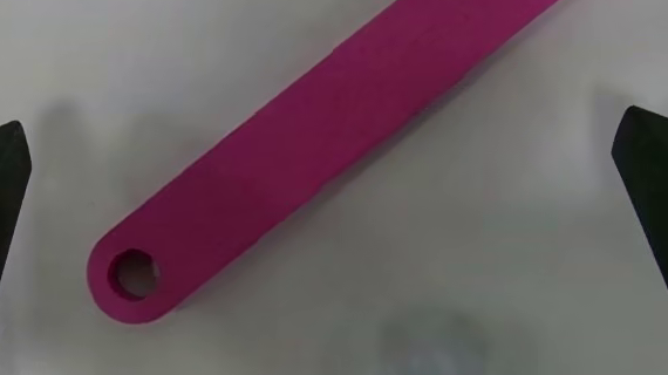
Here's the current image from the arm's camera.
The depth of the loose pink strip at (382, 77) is 136 mm.
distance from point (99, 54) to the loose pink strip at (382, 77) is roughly 54 mm
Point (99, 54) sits 142 mm from the camera.
